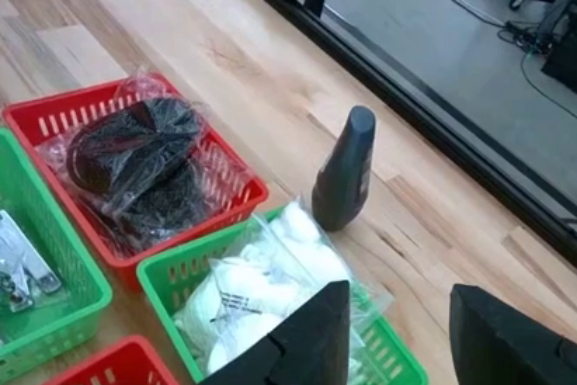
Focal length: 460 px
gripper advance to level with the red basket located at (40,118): 228 millimetres.
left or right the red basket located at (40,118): Left.
